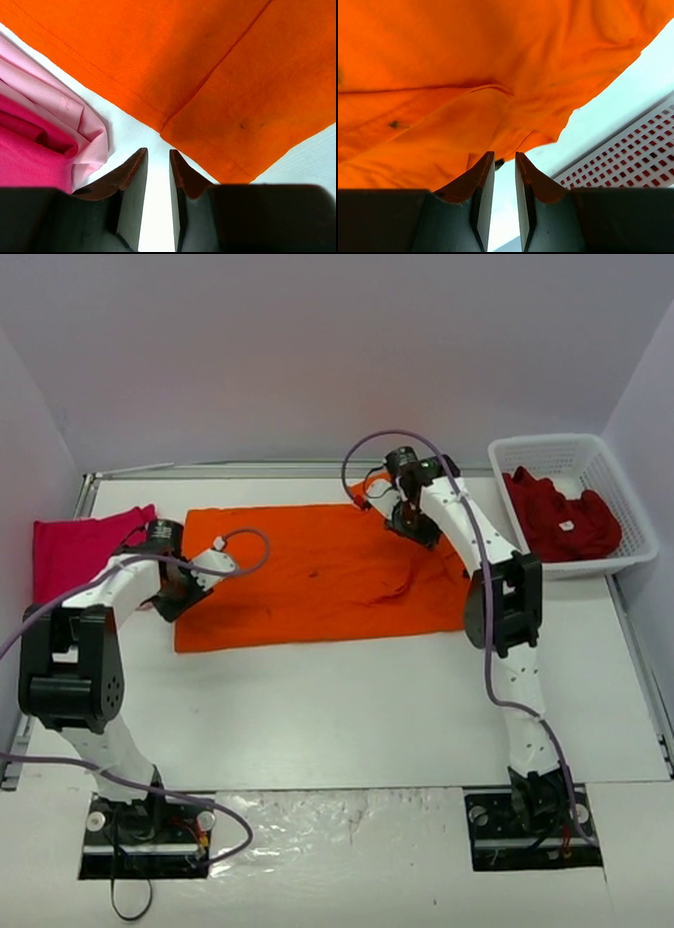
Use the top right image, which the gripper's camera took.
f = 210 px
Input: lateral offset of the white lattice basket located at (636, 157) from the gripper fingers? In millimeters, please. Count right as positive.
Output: 165
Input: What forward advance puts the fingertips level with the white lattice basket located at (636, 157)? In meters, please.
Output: 0.057
